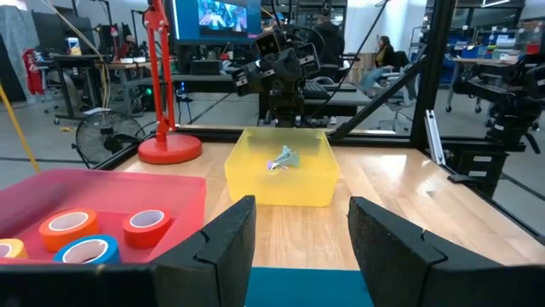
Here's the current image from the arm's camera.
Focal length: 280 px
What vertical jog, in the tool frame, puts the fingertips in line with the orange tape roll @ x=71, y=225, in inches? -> You'd move 6.1 in down.
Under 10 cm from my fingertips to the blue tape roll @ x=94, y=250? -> no
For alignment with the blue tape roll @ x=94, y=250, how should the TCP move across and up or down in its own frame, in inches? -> Move 8.7 in left and 6.2 in down.
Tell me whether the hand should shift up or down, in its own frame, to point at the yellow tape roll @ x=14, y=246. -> Move the gripper down.
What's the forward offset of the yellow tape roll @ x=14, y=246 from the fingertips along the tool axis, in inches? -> Around 6.3 in to go.
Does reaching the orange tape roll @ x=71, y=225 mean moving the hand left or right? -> I'm going with left.
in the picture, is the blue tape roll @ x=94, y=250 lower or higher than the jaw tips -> The blue tape roll @ x=94, y=250 is lower in the picture.
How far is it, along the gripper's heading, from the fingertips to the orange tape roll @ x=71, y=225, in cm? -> 21.2 cm from the fingertips.
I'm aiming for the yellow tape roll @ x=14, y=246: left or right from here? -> The answer is left.
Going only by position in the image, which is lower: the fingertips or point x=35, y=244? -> In the image, point x=35, y=244 appears lower than the fingertips.
